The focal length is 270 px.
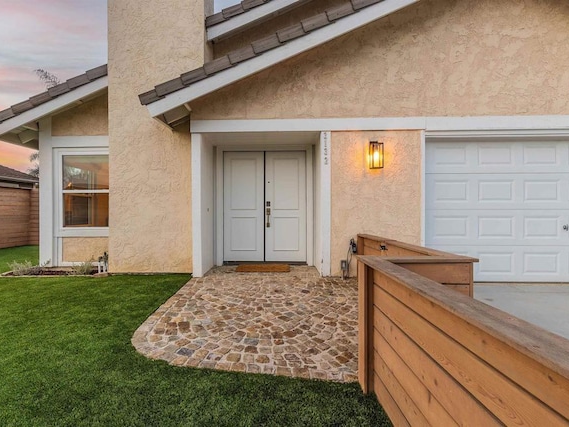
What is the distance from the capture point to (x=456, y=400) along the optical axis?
108 centimetres

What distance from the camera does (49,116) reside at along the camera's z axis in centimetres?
530

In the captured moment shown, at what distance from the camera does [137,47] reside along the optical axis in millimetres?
4910

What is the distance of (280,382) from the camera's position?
201 centimetres

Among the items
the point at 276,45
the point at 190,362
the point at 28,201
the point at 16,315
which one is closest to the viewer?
the point at 190,362

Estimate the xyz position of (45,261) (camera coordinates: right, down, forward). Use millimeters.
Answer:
(-4878, 980, 5359)

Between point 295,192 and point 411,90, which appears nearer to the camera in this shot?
point 411,90

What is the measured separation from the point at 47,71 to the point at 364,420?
16583mm

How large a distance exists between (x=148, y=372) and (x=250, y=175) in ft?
14.0

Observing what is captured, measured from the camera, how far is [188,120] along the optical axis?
5018mm

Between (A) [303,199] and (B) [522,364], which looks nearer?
(B) [522,364]

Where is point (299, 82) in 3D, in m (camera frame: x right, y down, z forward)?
(0.25, -2.22, 4.60)

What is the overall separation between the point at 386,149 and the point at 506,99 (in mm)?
2050

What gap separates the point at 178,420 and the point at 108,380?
75 cm

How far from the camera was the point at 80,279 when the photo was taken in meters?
4.65

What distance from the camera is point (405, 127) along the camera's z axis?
4628mm

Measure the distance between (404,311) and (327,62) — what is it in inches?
172

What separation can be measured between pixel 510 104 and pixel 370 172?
2479 mm

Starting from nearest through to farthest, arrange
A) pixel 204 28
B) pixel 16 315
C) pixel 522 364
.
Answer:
pixel 522 364
pixel 16 315
pixel 204 28

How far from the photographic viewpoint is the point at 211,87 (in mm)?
4126

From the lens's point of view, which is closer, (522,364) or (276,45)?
(522,364)

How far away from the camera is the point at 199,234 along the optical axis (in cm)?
469

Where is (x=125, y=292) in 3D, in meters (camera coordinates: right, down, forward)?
(-2.37, 1.18, 3.95)
